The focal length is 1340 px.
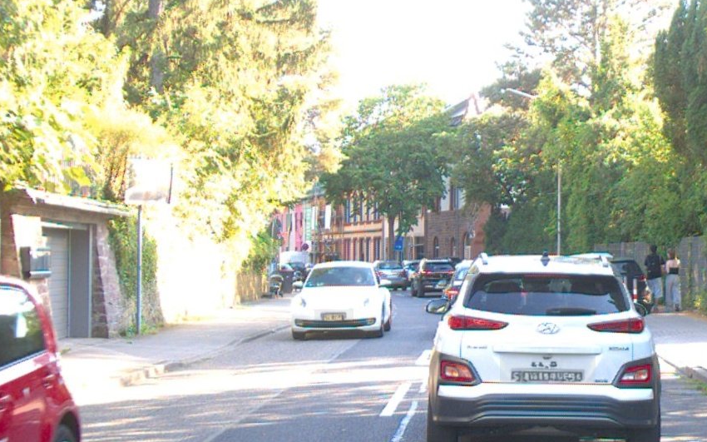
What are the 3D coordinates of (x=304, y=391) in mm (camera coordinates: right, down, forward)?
(-571, 1952, 16321)

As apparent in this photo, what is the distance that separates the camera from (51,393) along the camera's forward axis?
26.0 feet

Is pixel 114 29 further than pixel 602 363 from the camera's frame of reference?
Yes

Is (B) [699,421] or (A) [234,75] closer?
(B) [699,421]

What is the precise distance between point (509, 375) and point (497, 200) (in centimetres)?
6474

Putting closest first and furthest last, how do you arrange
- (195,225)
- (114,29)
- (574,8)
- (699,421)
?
(699,421) < (195,225) < (114,29) < (574,8)

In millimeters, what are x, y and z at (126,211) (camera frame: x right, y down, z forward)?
(-4311, -174, 26534)

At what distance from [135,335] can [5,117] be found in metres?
9.41

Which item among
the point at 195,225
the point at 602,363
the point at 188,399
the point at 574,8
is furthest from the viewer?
the point at 574,8

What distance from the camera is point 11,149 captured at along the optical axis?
1830cm

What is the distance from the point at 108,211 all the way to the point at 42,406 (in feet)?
57.1

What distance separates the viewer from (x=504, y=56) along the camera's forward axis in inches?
2565

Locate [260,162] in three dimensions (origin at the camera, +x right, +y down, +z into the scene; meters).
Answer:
(-2.52, -1.52, 37.95)

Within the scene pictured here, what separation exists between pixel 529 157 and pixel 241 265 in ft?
82.8

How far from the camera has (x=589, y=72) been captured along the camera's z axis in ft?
178

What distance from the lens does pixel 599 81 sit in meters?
52.2

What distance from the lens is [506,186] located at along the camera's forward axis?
74430 mm

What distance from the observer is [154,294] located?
30.0 metres

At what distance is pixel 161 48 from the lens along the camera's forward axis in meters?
35.2

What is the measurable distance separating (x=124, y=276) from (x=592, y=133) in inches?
1053

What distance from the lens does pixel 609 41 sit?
53.4 metres

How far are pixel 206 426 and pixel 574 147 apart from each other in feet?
140
